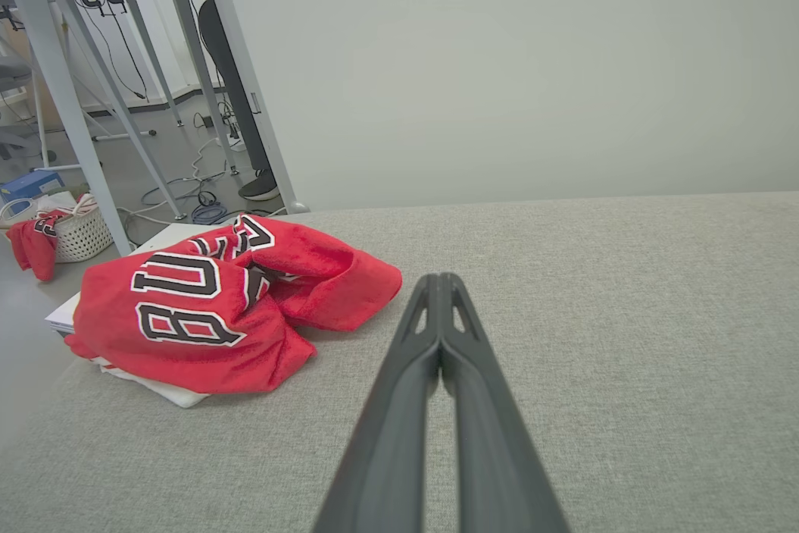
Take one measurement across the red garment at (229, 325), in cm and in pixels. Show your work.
Physical size ≈ 12.1 cm
Edges: (211, 392), (259, 218)
Apparent size = √((259 − 211)² + (392 − 218)²) = 180 px
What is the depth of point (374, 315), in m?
0.305
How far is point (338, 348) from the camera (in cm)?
28.3
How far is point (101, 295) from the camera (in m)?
0.235
